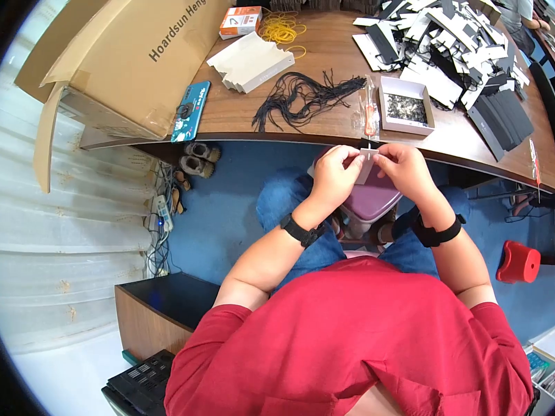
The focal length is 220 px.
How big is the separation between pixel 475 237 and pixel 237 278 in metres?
1.33

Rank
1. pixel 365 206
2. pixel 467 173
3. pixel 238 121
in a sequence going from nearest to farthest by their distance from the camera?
1. pixel 238 121
2. pixel 365 206
3. pixel 467 173

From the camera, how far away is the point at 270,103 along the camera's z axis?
383 mm

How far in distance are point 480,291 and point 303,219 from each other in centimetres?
33.6

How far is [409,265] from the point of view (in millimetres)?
440

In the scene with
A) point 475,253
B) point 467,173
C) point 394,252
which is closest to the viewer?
point 475,253

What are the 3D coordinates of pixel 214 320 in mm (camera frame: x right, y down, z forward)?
(-85, 146, 243)

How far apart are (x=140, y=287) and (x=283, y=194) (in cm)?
89.7

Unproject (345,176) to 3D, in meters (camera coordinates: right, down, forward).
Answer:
(0.107, -0.050, 0.323)

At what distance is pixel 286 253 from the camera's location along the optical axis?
0.35 m

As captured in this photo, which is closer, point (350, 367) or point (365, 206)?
point (350, 367)

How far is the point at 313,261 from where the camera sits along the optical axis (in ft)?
1.59

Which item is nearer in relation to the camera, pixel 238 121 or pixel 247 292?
pixel 247 292

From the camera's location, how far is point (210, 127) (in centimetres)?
41.4

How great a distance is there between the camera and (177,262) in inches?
49.68

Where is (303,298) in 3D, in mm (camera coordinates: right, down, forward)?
(28, 103, 227)

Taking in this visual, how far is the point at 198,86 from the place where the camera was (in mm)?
429

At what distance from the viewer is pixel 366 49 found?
1.121 ft

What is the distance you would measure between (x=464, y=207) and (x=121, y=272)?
2.01 metres

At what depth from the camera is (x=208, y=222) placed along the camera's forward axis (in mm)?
1242

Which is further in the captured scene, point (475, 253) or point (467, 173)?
point (467, 173)

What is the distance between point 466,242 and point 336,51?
456 mm

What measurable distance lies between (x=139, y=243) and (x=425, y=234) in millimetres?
1352
